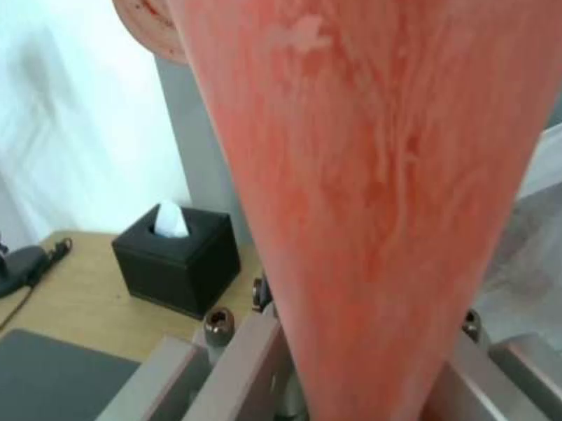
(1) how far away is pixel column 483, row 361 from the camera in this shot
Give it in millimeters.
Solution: About 72 mm
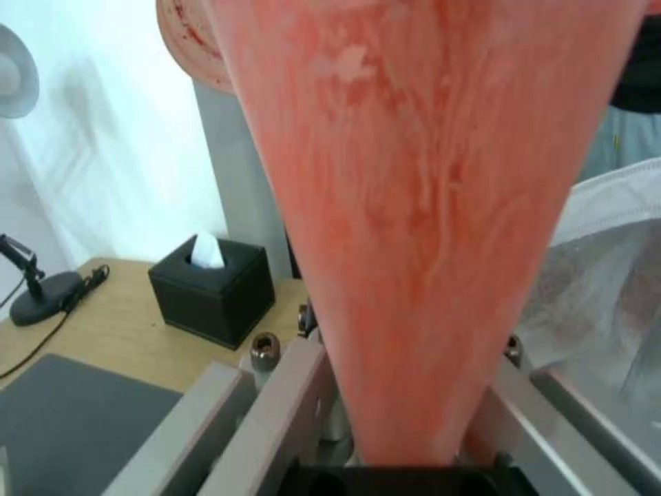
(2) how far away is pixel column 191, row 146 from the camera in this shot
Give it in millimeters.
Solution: About 704 mm
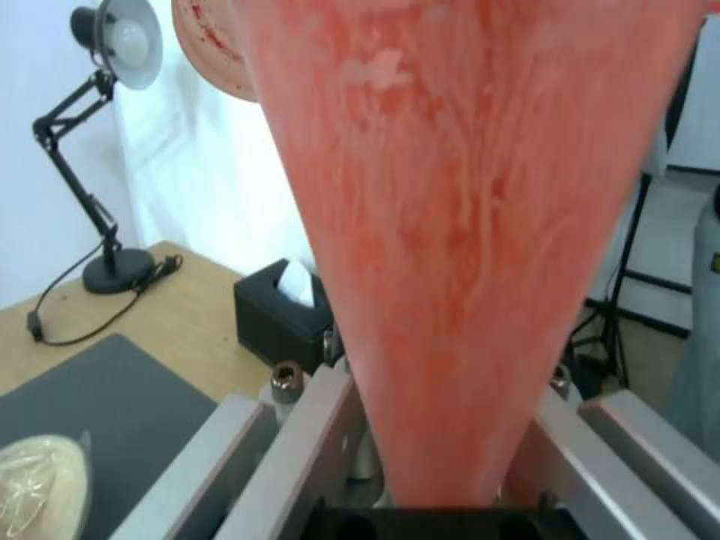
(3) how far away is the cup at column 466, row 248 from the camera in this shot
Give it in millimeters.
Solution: About 52 mm
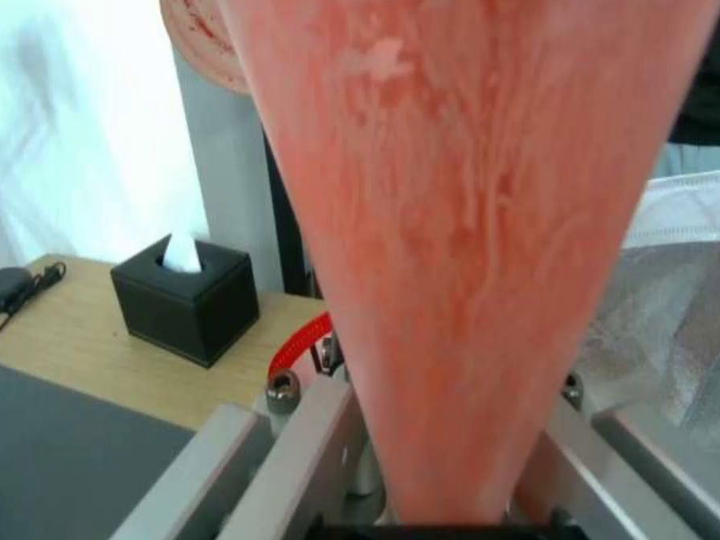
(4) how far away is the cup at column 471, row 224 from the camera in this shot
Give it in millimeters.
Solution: About 48 mm
